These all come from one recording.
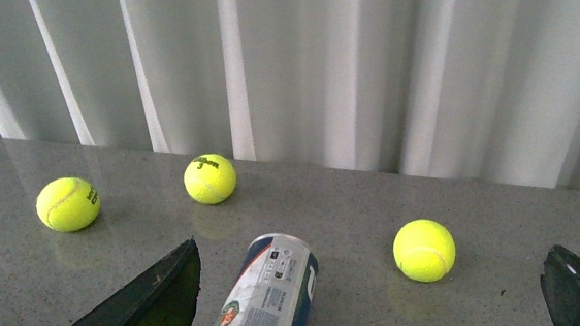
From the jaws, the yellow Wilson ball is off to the right as seen in the photo.
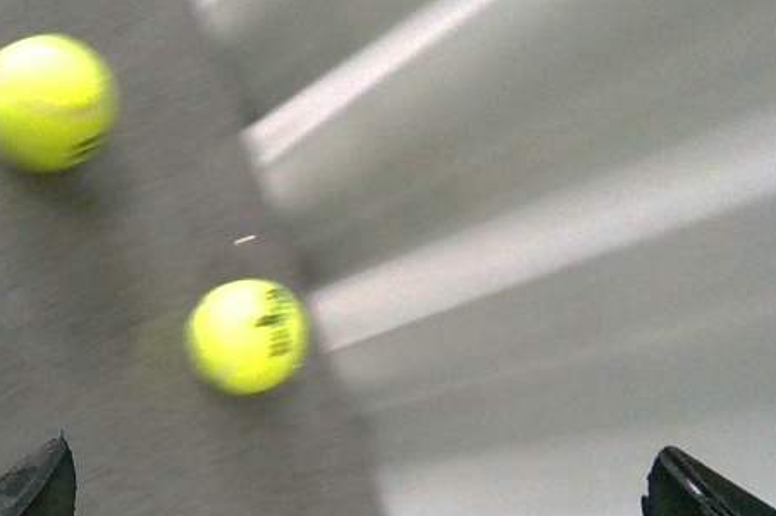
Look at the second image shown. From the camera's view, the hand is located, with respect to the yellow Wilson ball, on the right.
